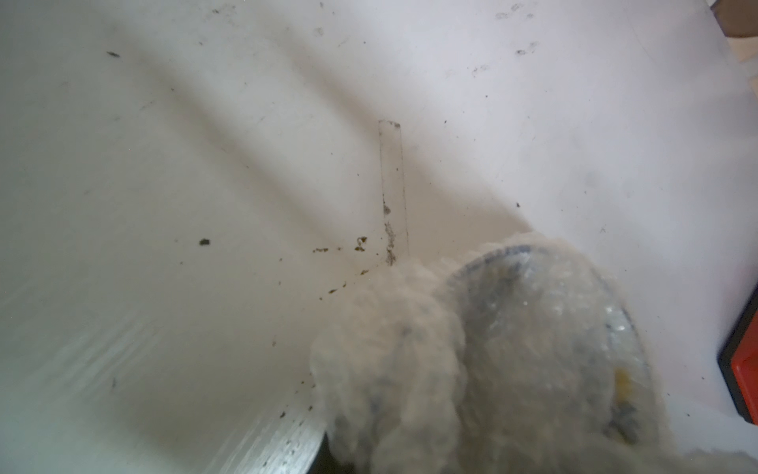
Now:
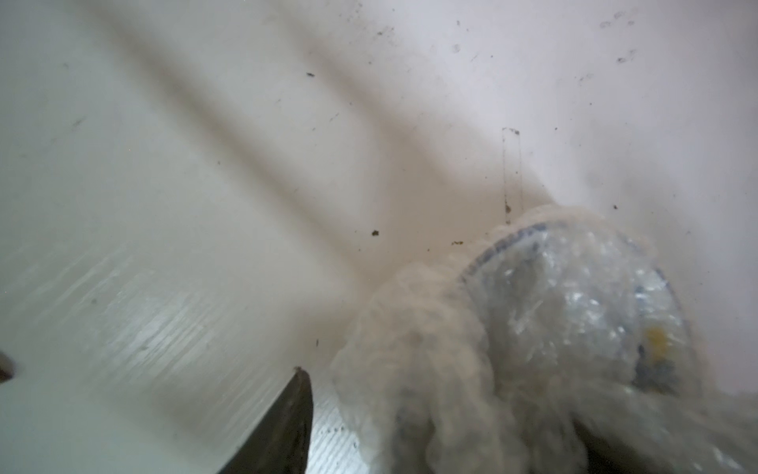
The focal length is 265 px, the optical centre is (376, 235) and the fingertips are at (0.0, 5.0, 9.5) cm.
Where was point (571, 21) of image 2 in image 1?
[461, 9]
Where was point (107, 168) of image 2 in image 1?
out of view
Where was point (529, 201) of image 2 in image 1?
[414, 202]
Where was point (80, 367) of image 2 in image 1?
out of view
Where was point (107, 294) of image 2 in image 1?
out of view
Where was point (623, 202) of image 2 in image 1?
[529, 199]
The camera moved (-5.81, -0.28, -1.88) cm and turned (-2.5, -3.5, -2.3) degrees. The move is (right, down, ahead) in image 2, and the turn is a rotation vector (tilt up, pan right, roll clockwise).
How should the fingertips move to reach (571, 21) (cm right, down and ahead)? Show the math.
In image 1: (461, 9)
Lens distortion: small
With the camera's turn undone = (461, 9) rotated by (2.5, 3.5, 2.3) degrees = (493, -13)
Shift in x = 493 - 571 = -78 px
Pixels from centre = 493 - 376 = 117 px
Depth = (focal length * move right - pixels from centre * move ahead) / shift = (265 * (-5.81) - 117 * (-1.88)) / (-78) = (-1539.65 - (-219.96)) / (-78) = -1319.69 / (-78) = 16.9 cm
Right of the camera ~ 12.4 cm
Down from the camera ~ -12.8 cm
Offset = (right, down, depth) - fingertips = (12.4, -12.8, 16.9) - (0.0, 5.0, 9.5) = (12.4, -17.8, 7.4) cm
Would the fingertips close on that exact spot? no
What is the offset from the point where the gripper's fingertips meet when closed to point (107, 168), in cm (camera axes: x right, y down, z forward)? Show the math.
In image 1: out of view, so can't triangulate
Estimated depth ~ 9.4 cm
Right of the camera ~ -9.6 cm
Down from the camera ~ -2.2 cm
Offset = (right, down, depth) - fingertips = (-9.6, -2.2, 9.4) - (0.0, 5.0, 9.5) = (-9.6, -7.2, -0.1) cm
Would the fingertips close on that exact spot? no
